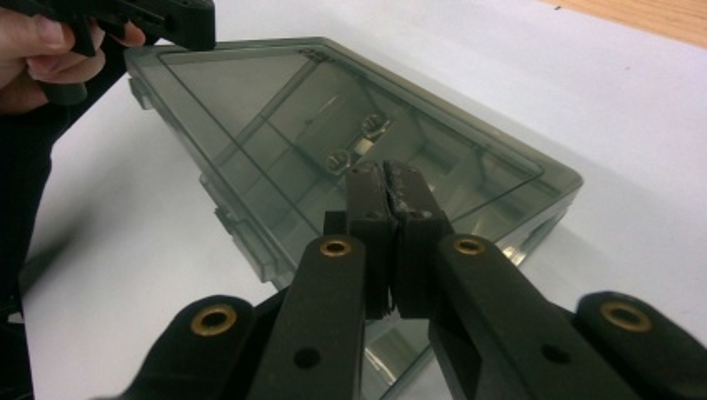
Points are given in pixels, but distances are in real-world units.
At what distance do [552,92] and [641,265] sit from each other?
11.3 centimetres

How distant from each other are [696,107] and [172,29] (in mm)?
275

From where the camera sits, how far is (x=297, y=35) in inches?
14.01

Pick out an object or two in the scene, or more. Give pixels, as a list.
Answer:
- lid (275,107)

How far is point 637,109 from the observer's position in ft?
0.661

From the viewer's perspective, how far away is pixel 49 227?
0.397m

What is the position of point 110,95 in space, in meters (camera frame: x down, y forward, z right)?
(-0.134, 0.465, -0.313)

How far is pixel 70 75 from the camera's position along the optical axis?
23.2 centimetres

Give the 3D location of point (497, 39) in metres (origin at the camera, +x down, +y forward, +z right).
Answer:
(-0.115, 0.259, 0.104)

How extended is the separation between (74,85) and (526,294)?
0.975ft

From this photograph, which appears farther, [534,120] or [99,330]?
[99,330]

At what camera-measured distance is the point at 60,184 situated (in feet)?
1.395

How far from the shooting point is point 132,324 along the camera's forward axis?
287mm

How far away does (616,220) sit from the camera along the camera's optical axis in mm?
184

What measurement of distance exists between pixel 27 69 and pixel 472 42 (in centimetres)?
30.7

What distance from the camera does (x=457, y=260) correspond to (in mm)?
70

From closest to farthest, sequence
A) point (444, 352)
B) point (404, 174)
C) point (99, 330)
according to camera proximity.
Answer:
point (444, 352), point (404, 174), point (99, 330)

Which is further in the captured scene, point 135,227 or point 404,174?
point 135,227
